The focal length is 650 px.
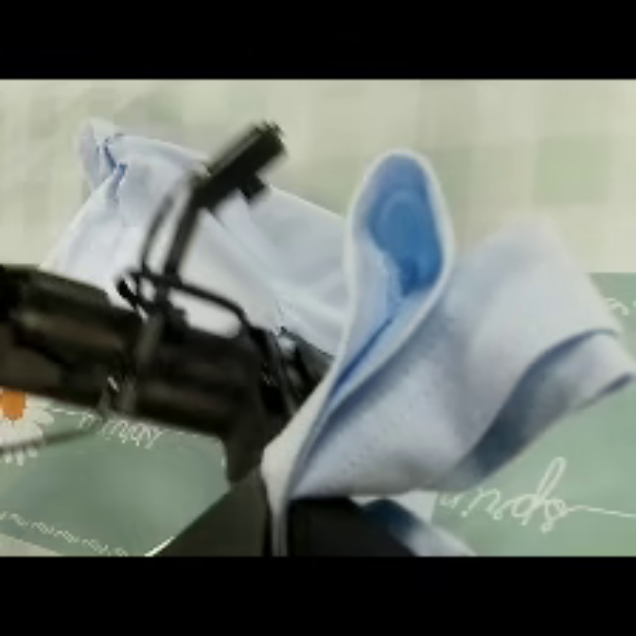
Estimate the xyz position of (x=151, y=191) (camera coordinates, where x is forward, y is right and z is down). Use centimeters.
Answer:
(54.8, -10.4, -13.7)

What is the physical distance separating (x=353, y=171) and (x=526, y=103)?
115 millimetres

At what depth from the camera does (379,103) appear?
441mm

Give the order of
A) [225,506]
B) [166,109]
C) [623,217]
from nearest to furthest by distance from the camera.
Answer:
[225,506] → [623,217] → [166,109]

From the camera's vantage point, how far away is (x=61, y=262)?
60.0 centimetres

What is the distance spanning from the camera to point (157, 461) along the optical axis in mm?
539

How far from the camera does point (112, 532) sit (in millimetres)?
565

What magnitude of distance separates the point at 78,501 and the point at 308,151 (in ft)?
1.193

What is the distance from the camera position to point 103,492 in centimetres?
57.1

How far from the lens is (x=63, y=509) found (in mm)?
598

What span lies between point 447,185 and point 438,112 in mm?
49

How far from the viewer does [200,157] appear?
519 mm

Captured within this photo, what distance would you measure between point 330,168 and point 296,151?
3.2 centimetres

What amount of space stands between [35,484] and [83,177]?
29.0 centimetres

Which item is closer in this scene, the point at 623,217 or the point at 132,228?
the point at 623,217

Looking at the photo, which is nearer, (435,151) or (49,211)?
(435,151)

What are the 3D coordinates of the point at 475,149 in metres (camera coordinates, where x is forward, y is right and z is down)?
(0.407, 0.125, -0.128)

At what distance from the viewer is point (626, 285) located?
1.195ft

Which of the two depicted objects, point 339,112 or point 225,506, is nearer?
point 225,506

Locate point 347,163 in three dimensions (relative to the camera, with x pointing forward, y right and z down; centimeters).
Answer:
(45.2, 5.0, -13.2)

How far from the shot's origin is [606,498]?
0.370m

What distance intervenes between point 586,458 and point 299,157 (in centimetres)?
27.7

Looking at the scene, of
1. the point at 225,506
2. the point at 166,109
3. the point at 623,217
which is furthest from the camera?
the point at 166,109
